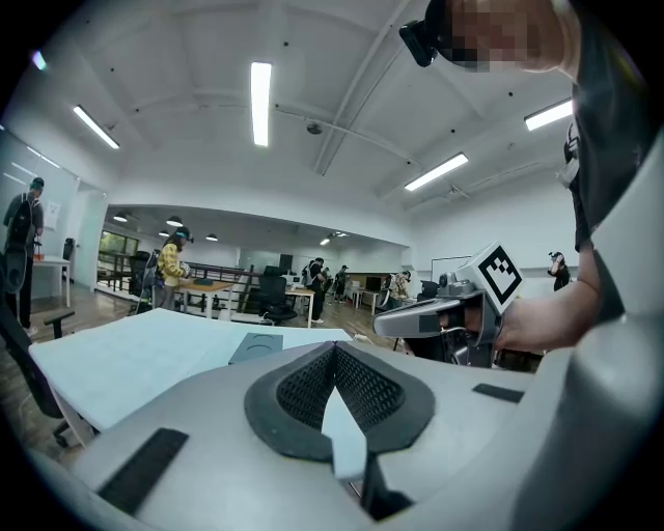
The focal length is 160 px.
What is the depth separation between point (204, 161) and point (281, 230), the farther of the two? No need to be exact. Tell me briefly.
By about 241 centimetres.

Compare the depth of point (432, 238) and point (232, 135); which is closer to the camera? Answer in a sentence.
Point (232, 135) sits closer.

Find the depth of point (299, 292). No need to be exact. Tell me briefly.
288 centimetres from the camera.

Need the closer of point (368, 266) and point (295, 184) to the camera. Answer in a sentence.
Point (295, 184) sits closer.

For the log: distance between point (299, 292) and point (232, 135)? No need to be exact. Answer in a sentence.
It's about 346 centimetres.

